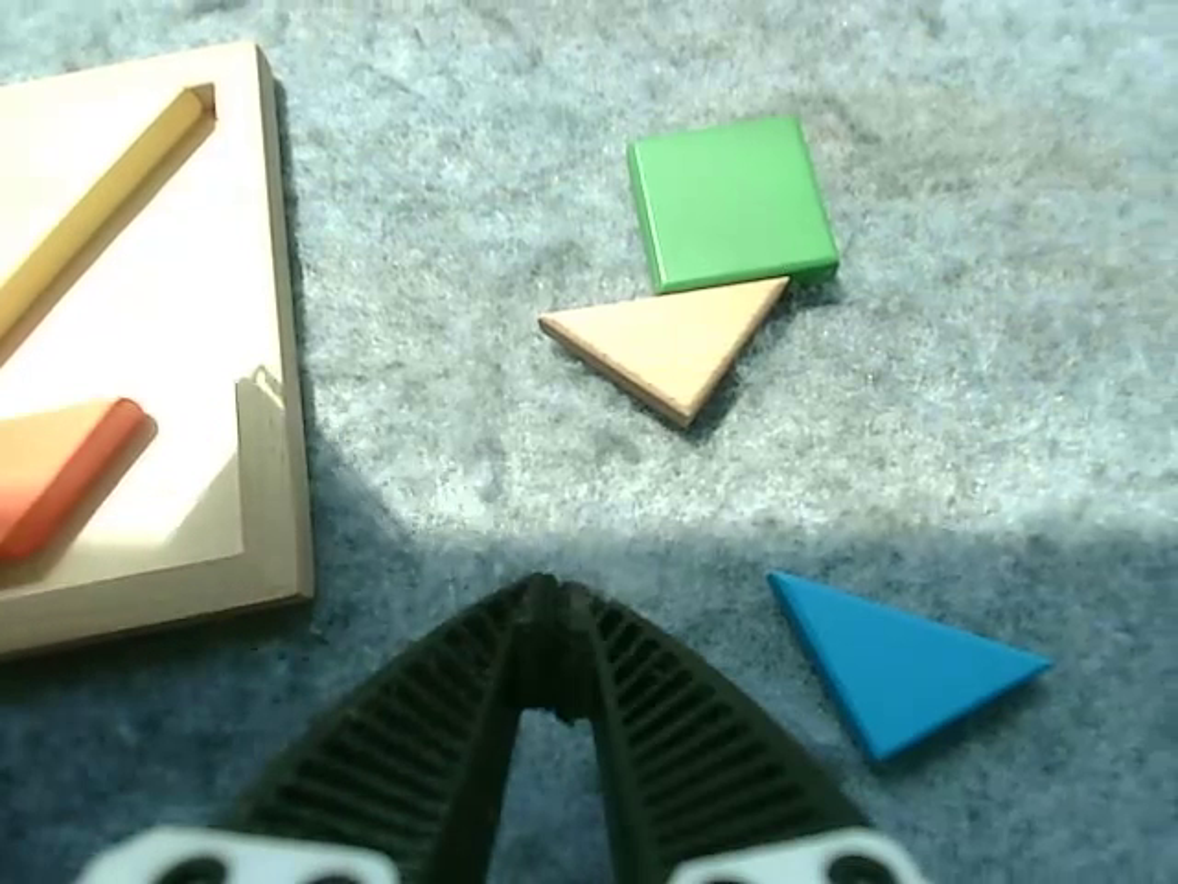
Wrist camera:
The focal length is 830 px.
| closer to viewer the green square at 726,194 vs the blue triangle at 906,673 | The blue triangle |
